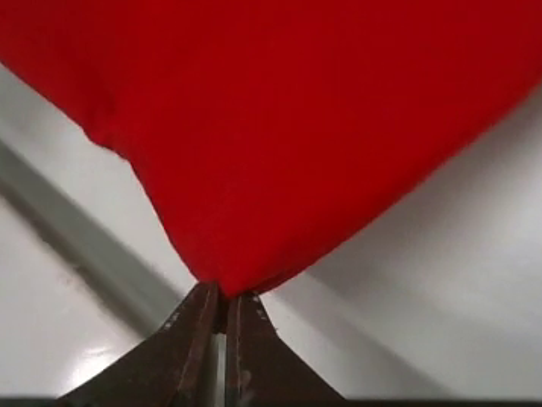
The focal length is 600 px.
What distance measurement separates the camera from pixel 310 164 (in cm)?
18.2

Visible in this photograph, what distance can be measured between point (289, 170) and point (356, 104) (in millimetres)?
28

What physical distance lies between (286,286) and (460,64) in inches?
3.81

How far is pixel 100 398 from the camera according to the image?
7.7cm

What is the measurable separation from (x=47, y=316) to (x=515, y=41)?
26.9 centimetres

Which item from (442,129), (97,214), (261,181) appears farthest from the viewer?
(97,214)

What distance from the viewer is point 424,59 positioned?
0.549ft

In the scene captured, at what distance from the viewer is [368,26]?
6.97 inches

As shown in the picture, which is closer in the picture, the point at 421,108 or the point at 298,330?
the point at 421,108

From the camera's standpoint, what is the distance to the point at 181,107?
22.2cm

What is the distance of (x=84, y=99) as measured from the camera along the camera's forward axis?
25.2 centimetres

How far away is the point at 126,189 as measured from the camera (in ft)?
0.89

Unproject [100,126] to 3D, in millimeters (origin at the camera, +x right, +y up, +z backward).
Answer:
(-71, 32, -248)

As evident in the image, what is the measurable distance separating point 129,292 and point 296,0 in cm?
15.4

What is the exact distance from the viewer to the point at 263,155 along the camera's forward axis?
193mm

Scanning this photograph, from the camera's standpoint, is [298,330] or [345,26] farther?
[298,330]

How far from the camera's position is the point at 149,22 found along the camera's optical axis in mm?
235

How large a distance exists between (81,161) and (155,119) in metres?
0.08

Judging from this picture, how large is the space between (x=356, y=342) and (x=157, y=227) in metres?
0.11

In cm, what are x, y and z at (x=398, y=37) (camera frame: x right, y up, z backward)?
(3.6, 4.7, -17.1)

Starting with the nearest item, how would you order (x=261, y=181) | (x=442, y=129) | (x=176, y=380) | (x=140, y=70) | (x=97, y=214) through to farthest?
(x=176, y=380)
(x=442, y=129)
(x=261, y=181)
(x=140, y=70)
(x=97, y=214)

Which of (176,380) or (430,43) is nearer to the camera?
(176,380)

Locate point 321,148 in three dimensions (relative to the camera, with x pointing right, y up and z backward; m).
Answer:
(0.015, 0.017, -0.182)
